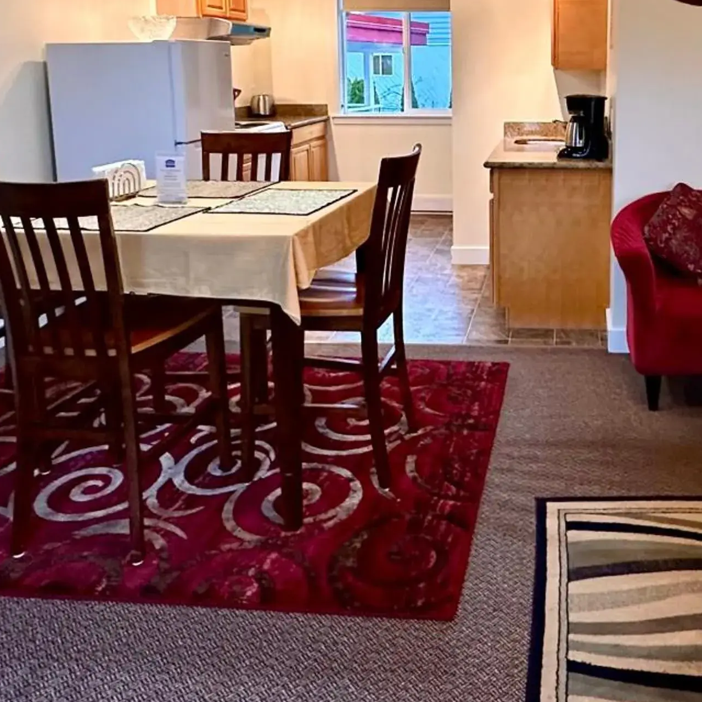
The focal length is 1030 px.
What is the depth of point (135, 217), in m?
3.029
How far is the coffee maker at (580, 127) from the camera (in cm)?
497.3
